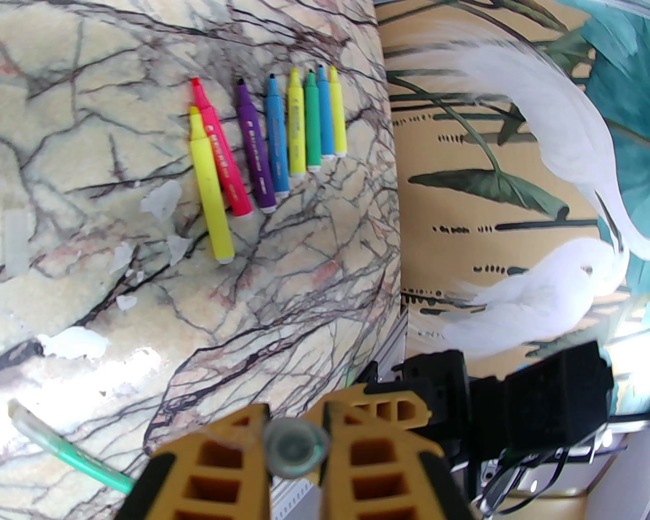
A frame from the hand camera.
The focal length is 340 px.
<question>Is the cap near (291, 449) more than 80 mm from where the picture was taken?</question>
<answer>no</answer>
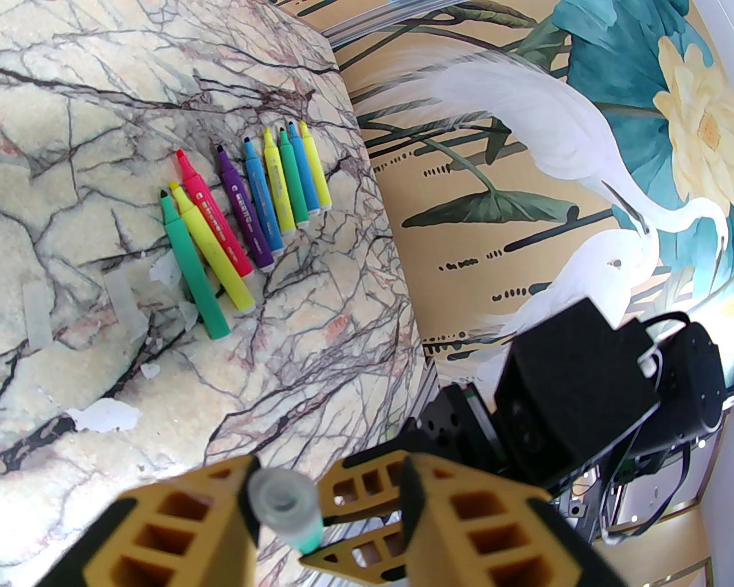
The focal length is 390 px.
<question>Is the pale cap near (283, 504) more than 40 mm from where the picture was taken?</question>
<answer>yes</answer>
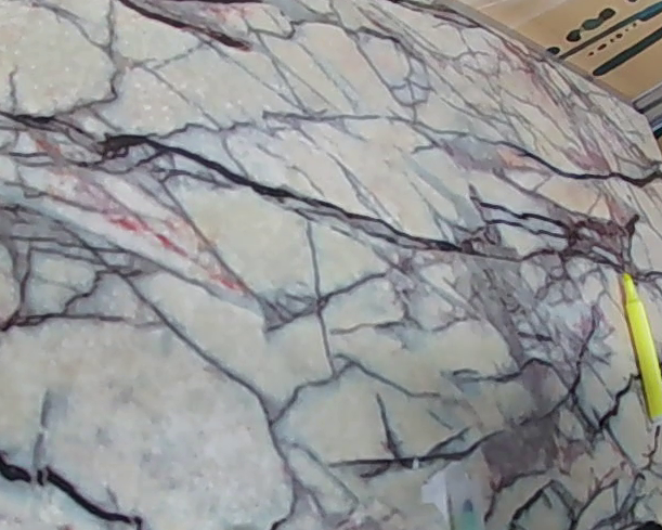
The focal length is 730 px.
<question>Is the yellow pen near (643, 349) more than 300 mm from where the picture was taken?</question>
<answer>yes</answer>
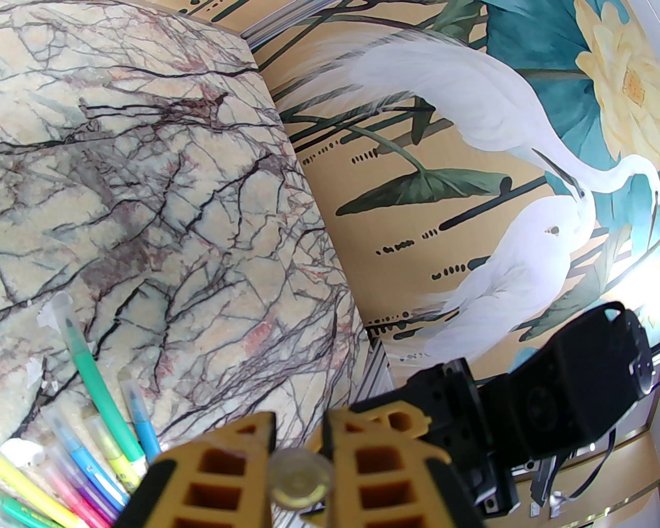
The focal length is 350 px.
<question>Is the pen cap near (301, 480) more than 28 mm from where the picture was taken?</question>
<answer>yes</answer>
